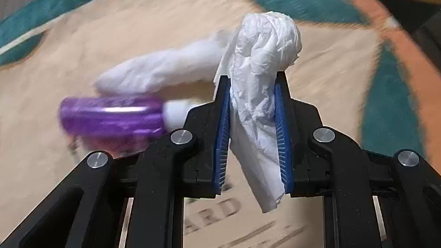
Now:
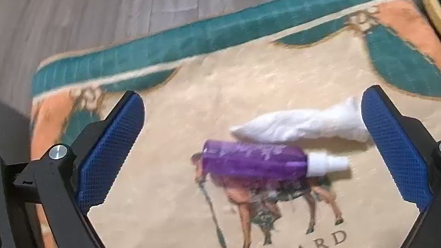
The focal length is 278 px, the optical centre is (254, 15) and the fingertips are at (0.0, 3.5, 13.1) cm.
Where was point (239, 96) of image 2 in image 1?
[102, 49]
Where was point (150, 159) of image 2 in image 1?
[30, 130]
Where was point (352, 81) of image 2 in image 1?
[225, 15]
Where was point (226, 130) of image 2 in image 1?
[89, 87]
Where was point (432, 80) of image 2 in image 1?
[329, 5]
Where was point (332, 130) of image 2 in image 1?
[189, 71]
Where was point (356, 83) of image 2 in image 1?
[229, 17]
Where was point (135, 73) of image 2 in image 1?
[13, 43]
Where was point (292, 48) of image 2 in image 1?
out of view
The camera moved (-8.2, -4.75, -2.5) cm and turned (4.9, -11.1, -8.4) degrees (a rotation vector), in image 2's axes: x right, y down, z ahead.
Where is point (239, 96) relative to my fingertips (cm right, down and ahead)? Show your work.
In image 1: (102, 49)
Lens distortion: too large to triangulate
Estimated depth ≈ 27.0 cm
Right of the camera ≈ -1.6 cm
Down from the camera ≈ 8.2 cm
Offset = (right, down, depth) - fingertips = (-1.6, 8.2, 27.0) - (0.0, 3.5, 13.1) = (-1.6, 4.7, 13.9) cm
If I closed now, would that point be between the fingertips? no
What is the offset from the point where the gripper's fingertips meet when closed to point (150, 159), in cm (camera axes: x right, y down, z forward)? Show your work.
In image 1: (30, 130)
Lens distortion: too large to triangulate
Estimated depth ≈ 23.0 cm
Right of the camera ≈ -10.1 cm
Down from the camera ≈ 14.0 cm
Offset = (right, down, depth) - fingertips = (-10.1, 14.0, 23.0) - (0.0, 3.5, 13.1) = (-10.1, 10.5, 9.9) cm
If I closed now, would that point be between the fingertips? no
